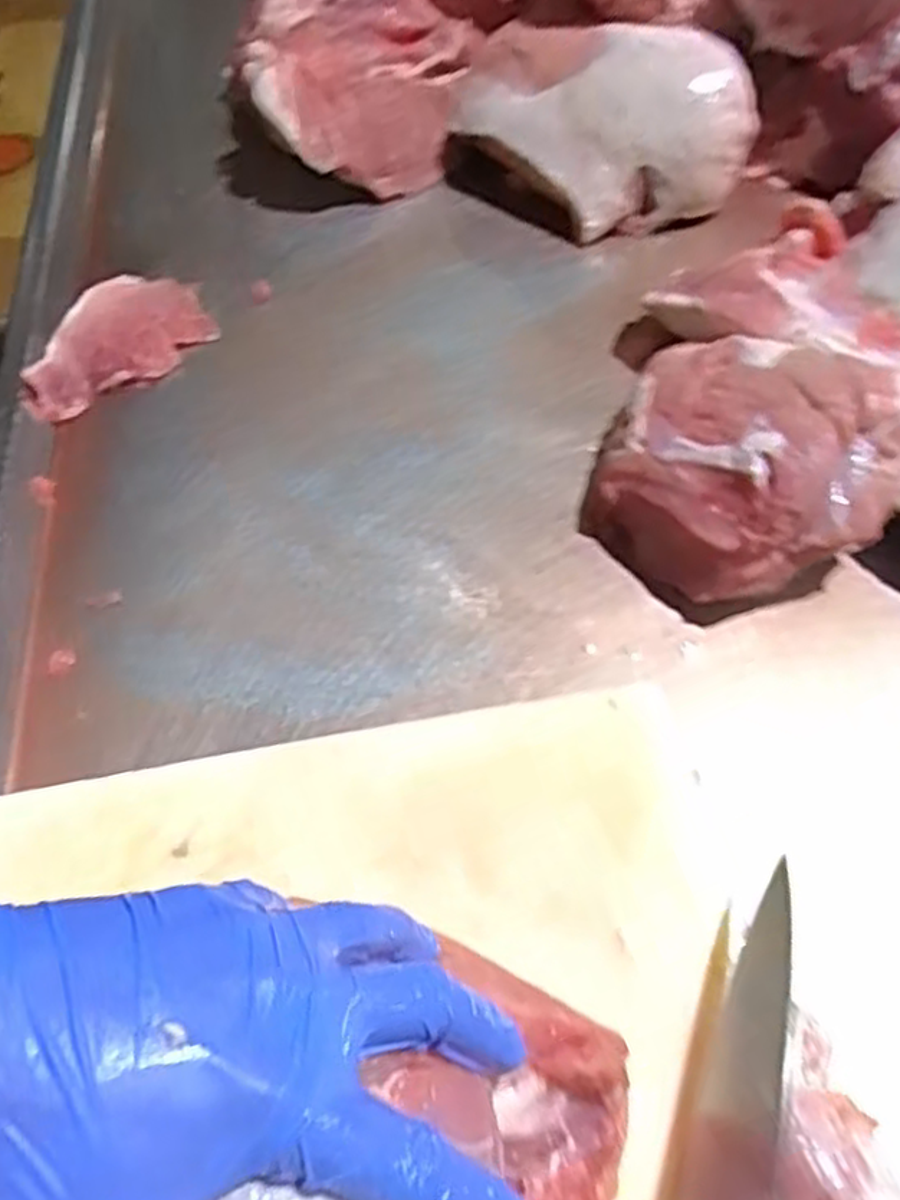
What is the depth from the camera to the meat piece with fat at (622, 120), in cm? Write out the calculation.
Edge pixels: (447, 131), (758, 131)
Physical size across the line of sight ≈ 26.5 cm
Apparent size = 758 - 447 = 311 px
Focal length ≈ 930 px
Distance from the camera = focal length × physical size / apparent size = 930 × 26.5 / 311 = 79.2 cm
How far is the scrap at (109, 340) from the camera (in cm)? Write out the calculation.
Edge pixels: (21, 381), (199, 299)
Physical size across the line of sight ≈ 15.3 cm
Apparent size = √((199 - 21)² + (381 - 299)²) = 196 px
Distance from the camera = focal length × physical size / apparent size = 930 × 15.3 / 196 = 72.6 cm
